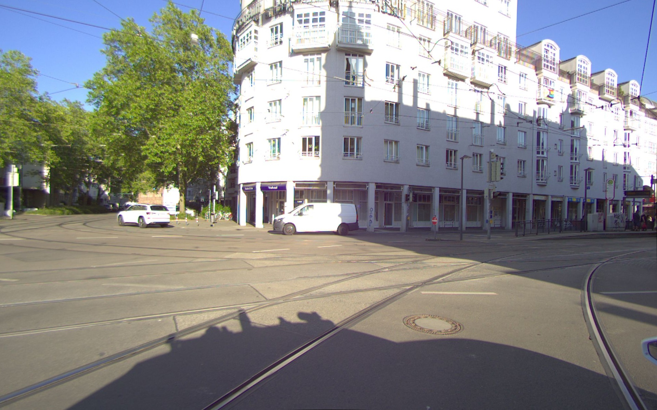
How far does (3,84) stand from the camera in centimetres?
3406

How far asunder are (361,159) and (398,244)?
14.5 metres

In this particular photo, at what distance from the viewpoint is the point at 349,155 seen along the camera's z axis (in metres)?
24.1

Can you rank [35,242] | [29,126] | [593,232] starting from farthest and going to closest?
[29,126] > [593,232] > [35,242]

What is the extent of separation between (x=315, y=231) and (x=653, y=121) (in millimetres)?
62908

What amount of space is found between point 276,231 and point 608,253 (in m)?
11.4

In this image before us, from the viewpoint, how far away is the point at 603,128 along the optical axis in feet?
138

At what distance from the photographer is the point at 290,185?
24.6 metres

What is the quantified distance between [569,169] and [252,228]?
127 ft

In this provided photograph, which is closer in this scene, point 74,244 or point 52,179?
point 74,244

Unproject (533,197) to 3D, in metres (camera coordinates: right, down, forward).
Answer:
(23.99, -1.11, 39.94)

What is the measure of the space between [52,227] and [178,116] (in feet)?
78.1

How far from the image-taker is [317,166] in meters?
24.1

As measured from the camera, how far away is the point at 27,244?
657 cm

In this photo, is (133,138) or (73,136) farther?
(73,136)

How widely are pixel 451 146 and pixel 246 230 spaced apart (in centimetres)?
2141

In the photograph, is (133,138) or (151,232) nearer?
(151,232)

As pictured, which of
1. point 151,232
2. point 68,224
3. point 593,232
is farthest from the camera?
point 593,232

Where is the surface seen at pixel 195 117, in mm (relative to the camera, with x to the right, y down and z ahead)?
(-12540, -7988, 31166)

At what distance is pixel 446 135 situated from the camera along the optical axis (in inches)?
1104

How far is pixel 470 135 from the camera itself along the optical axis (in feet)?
96.6

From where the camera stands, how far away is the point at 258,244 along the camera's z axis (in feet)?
28.5

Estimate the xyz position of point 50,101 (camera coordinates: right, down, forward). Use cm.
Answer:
(-3447, -1250, 4135)
